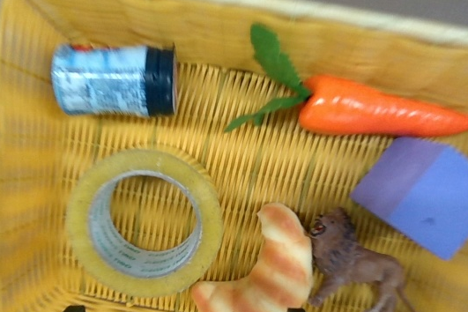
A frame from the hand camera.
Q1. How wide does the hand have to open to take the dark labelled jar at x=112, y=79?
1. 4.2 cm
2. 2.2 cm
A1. 1.

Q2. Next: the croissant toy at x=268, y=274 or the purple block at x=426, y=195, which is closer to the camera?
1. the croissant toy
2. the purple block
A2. 2.

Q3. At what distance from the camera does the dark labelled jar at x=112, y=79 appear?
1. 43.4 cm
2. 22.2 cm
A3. 2.

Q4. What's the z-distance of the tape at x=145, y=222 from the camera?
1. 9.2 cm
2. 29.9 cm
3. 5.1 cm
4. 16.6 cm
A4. 2.

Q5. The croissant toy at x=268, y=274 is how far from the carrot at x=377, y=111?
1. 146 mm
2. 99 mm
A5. 1.

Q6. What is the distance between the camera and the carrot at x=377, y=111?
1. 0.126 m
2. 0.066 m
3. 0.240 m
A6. 3.

